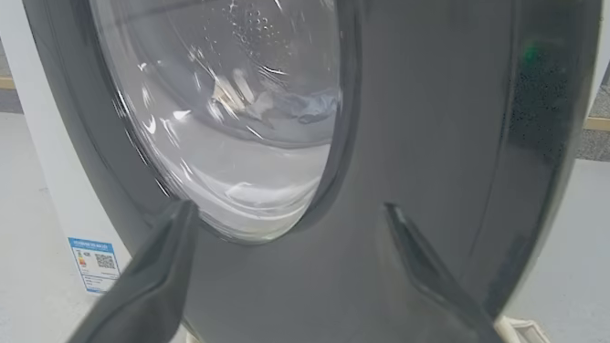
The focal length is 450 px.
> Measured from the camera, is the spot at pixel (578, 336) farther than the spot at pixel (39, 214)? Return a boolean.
false
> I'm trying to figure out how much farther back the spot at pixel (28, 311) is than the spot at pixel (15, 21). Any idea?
0.254m
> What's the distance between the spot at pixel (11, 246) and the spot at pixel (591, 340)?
0.997m
